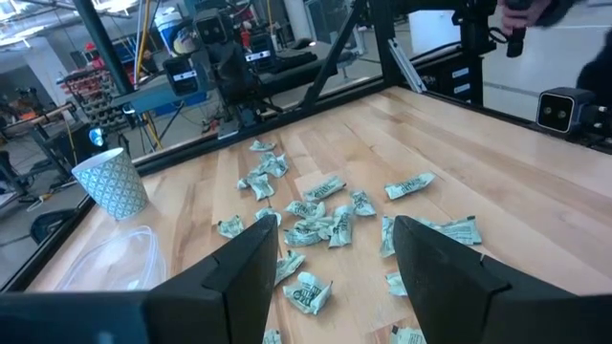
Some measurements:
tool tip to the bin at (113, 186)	43.0cm
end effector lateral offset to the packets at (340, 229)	1.8cm right
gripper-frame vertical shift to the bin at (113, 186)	10.7cm down
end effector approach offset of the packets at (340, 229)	15.0cm
